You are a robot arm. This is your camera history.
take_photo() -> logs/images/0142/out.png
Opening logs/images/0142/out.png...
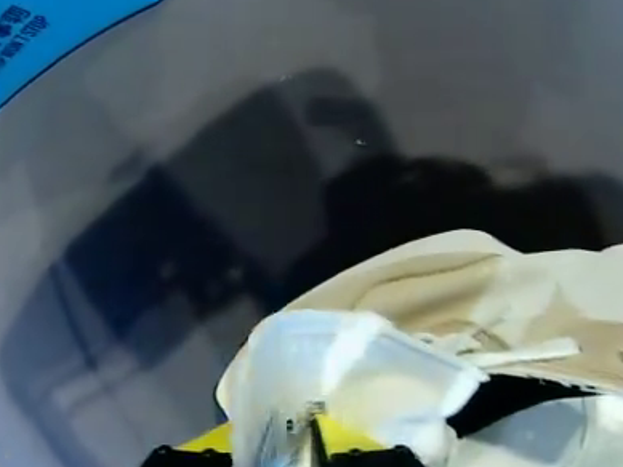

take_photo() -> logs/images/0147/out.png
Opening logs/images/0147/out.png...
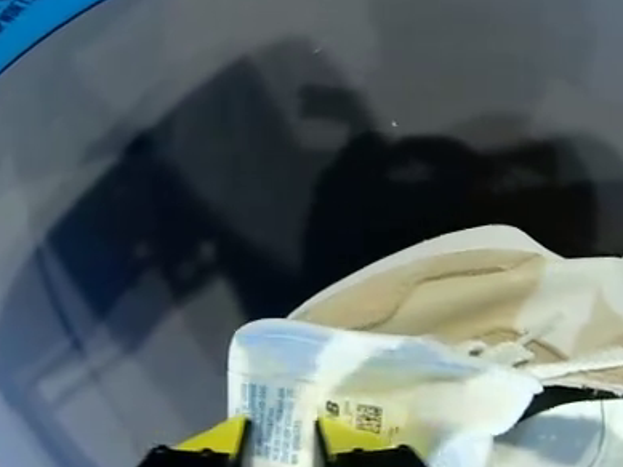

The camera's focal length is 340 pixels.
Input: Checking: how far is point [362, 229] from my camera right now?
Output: around 15.9 cm
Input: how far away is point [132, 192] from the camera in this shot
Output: around 18.4 cm
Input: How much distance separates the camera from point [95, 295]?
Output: around 19.6 cm
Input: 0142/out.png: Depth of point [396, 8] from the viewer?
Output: around 16.2 cm
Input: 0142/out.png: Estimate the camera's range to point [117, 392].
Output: around 21.0 cm
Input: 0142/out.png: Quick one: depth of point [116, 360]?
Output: around 20.9 cm
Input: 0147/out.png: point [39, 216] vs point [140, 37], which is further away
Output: point [39, 216]
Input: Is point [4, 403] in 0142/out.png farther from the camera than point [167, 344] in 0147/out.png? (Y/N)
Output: Y
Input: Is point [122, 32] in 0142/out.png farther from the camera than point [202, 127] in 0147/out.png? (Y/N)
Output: Y
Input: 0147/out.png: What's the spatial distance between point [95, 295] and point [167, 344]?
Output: around 6.8 cm
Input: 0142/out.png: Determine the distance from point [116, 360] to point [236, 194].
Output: around 15.6 cm
